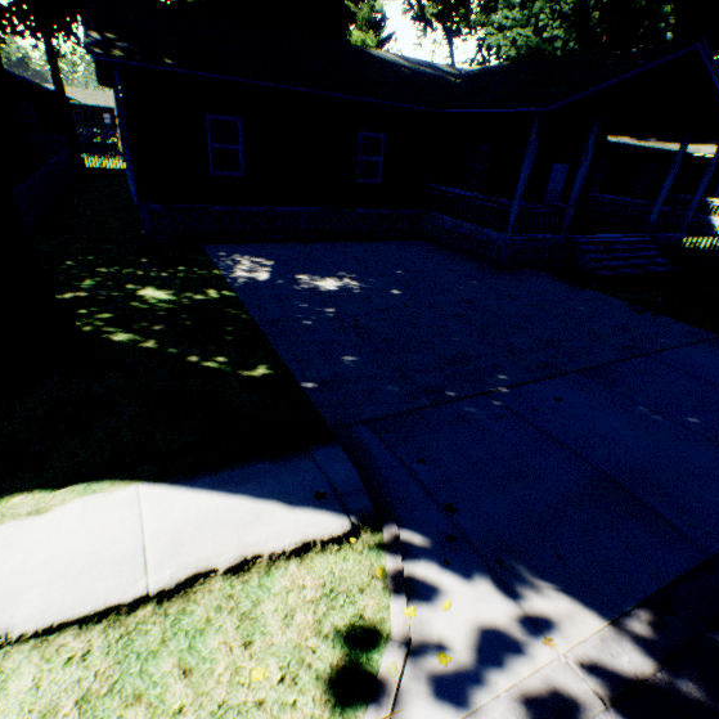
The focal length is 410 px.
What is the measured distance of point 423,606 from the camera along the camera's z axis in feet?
10.7

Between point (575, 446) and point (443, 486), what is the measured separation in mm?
2055

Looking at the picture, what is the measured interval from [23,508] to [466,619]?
3.95m

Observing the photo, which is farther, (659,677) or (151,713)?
(659,677)

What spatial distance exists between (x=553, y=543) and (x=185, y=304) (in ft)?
25.4

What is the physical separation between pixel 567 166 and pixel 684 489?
18.9 meters

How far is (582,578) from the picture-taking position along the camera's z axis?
11.8ft

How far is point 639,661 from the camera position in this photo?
3023mm

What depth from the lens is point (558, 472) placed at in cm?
478

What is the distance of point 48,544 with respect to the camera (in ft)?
11.2

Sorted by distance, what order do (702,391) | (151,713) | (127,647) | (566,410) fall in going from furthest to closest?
(702,391), (566,410), (127,647), (151,713)

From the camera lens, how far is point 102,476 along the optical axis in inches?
164

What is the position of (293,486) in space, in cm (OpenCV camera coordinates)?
(-67, 131, 420)

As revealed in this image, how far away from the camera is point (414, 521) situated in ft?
13.1

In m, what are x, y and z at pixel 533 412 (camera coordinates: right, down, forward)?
(2.53, 0.77, 5.96)

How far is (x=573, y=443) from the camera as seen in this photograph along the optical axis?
532 centimetres

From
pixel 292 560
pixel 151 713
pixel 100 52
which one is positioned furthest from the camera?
pixel 100 52

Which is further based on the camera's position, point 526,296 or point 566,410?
point 526,296

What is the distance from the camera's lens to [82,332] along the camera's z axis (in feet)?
23.1

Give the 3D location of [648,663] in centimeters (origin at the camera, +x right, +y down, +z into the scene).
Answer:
(217, 228, 302)

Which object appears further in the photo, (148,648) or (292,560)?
(292,560)

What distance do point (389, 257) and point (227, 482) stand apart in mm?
10747

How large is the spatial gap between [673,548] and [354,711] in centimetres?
345
